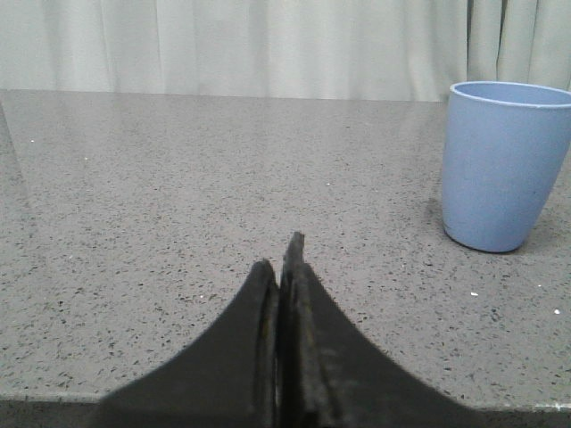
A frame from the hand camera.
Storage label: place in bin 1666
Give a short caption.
Gripper approaching a nearly bare counter
Looking at this photo, what's the depth of point (523, 226)? I need it in mm.
297
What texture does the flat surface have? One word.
Speckled
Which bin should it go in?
Bin 1666
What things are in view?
A cup, a speckled tabletop, a pale curtain-like backdrop and dark gripper fingers are in view.
Which is the more faraway one, point (555, 262) or point (40, 180)?
point (40, 180)
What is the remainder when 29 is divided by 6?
The remainder is 5.
Estimate the distance from the camera to the blue cup located at (504, 164). I need it in mm.
272
